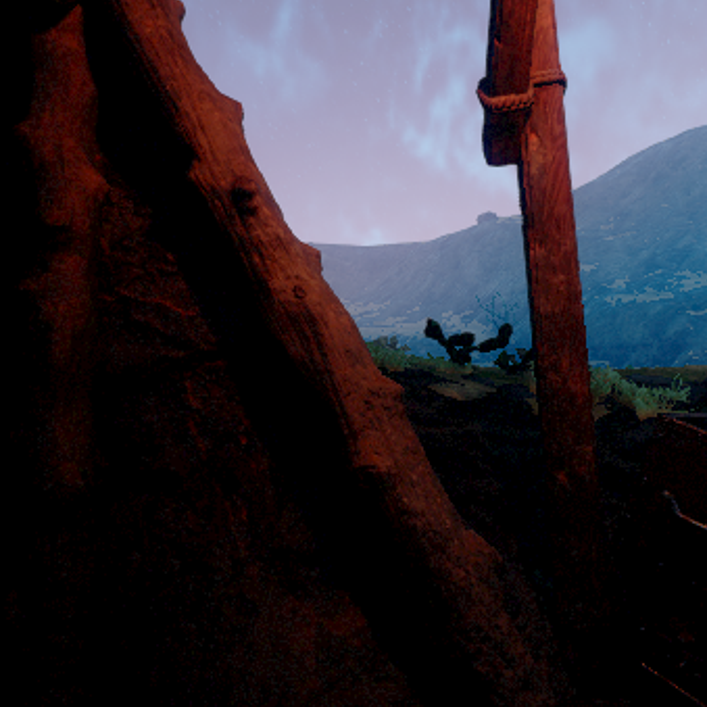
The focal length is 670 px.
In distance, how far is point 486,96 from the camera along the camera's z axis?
3.49 metres

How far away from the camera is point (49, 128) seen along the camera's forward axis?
3422mm

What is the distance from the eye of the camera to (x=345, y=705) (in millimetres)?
2987

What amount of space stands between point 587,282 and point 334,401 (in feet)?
221

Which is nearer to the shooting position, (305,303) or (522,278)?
(305,303)

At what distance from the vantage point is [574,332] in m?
3.50

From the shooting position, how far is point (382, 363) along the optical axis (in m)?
5.87

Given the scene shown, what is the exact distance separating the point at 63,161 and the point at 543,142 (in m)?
2.52

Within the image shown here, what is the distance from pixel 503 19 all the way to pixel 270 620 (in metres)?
3.07

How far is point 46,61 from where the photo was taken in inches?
138

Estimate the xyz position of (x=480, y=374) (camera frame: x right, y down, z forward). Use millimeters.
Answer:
(1230, 200, 6543)

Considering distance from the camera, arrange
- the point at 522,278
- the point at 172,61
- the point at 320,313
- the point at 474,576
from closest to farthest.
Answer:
the point at 474,576, the point at 320,313, the point at 172,61, the point at 522,278

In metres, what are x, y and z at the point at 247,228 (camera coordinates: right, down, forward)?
(-0.53, -0.62, 3.26)

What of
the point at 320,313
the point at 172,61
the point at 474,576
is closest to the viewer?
the point at 474,576

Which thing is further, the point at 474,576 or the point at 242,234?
the point at 242,234

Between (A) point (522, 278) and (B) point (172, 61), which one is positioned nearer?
(B) point (172, 61)

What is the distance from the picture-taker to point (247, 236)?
3.26 metres

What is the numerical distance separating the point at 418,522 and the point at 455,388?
283cm

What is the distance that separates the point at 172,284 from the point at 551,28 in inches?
97.2

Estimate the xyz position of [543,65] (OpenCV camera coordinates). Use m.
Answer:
(1.02, -1.55, 3.58)

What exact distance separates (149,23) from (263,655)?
10.6 feet

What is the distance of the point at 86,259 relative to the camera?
341 centimetres

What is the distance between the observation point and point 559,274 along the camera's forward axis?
3.52 m
